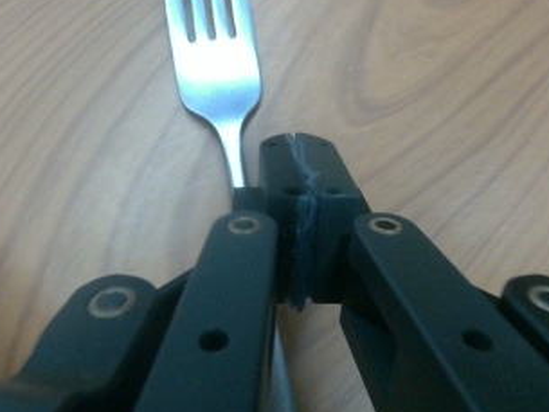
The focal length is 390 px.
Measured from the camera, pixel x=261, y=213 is 83 mm away.
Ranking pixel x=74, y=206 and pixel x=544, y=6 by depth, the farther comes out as pixel x=544, y=6.
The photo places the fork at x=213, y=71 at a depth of 112 mm.
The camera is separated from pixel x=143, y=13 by 112 mm.
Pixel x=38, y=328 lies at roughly 101 mm from the camera.
